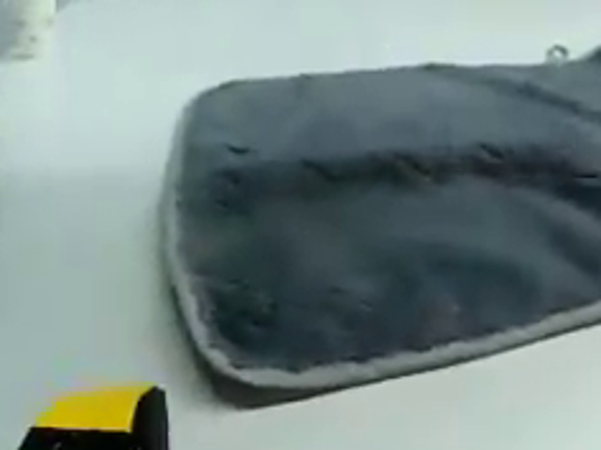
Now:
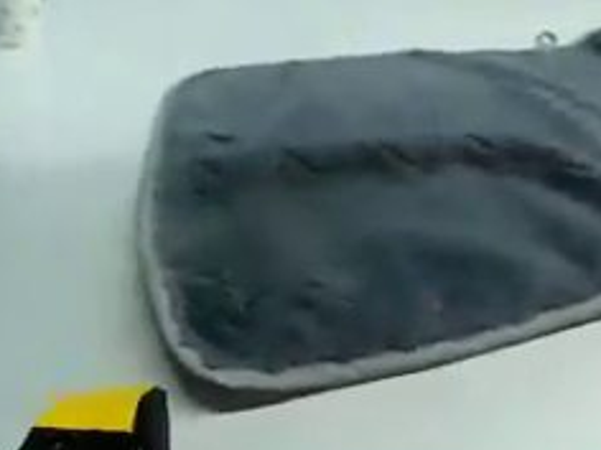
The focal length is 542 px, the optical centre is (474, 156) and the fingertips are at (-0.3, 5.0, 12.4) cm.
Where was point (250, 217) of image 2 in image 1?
[271, 226]
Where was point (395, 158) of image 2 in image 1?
[411, 169]
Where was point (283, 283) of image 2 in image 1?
[305, 289]
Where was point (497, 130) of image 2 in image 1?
[507, 141]
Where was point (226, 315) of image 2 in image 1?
[250, 317]
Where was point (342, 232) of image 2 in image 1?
[360, 240]
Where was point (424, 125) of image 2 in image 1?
[436, 137]
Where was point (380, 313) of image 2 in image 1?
[398, 316]
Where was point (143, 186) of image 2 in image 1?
[165, 197]
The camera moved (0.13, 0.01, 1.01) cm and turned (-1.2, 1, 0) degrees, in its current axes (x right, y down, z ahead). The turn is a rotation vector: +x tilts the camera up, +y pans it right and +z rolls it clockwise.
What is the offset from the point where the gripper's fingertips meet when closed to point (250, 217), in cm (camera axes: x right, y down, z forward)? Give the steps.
Match in image 1: (271, 226)
Lens distortion: too large to triangulate
Depth ~ 22.7 cm
Right of the camera ~ -10.0 cm
Down from the camera ~ 2.7 cm
Offset = (right, down, depth) - fingertips = (-10.0, 2.7, 22.7) - (-0.3, 5.0, 12.4) = (-9.7, -2.3, 10.3) cm
Would the fingertips close on that exact spot? no
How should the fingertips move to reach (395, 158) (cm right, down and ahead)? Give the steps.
Match in image 1: (411, 169)
Lens distortion: small
Corrected for the turn = (411, 169) rotated by (1.2, -1, 0) degrees = (401, 158)
Disparity in x = 401 - 395 = 6 px, too small to triangulate
Depth ~ 28.9 cm
Right of the camera = (x - centre x) * depth / focal length = (395 - 474) * 28.9 / 542 = -4.2 cm
Down from the camera = (y - centre y) * depth / focal length = (158 - 156) * 28.9 / 542 = 0.1 cm
Offset = (right, down, depth) - fingertips = (-4.2, 0.1, 28.9) - (-0.3, 5.0, 12.4) = (-3.9, -4.9, 16.5) cm
Would the fingertips close on that exact spot? no
